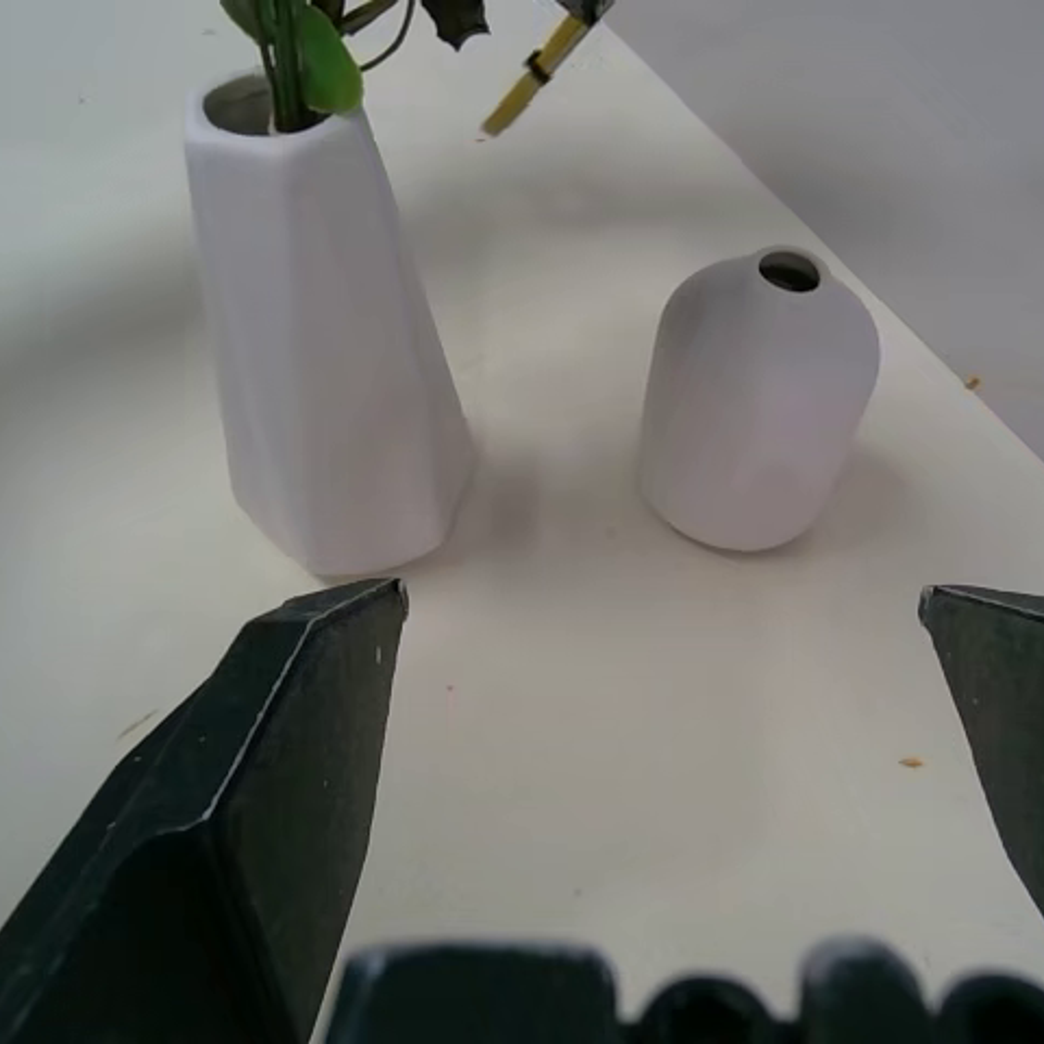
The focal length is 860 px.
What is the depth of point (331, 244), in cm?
20.7
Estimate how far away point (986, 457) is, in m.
0.34
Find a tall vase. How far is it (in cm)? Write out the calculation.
Position in the image: (349, 444)
Opposite edges: (216, 353), (422, 290)
Size in the image = sqrt((422 - 216)^2 + (353 - 290)^2) = 215 px
Physical size ≈ 5.8 cm
Depth = focal length * physical size / size in the image = 860 * 5.8 / 215 = 23.2 cm
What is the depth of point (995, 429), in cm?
35.3
